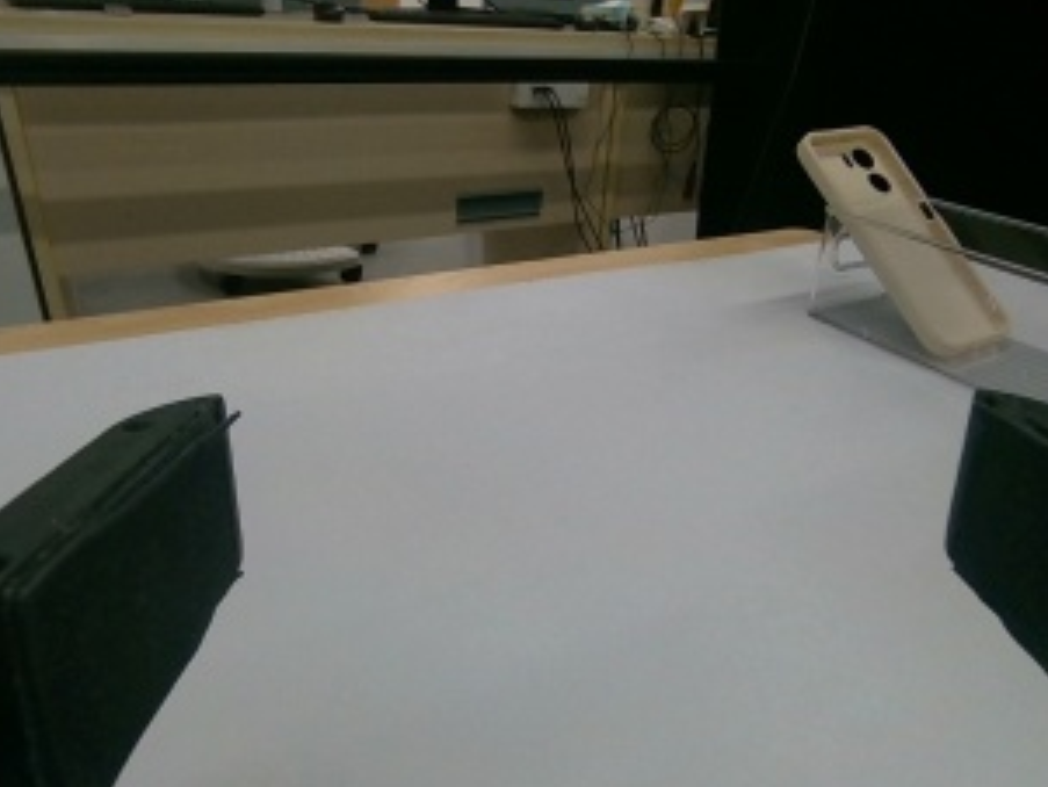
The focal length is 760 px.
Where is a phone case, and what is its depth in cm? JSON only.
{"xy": [858, 172], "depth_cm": 50.1}
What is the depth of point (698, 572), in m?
0.267
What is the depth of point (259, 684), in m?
0.214
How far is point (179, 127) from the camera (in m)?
1.320
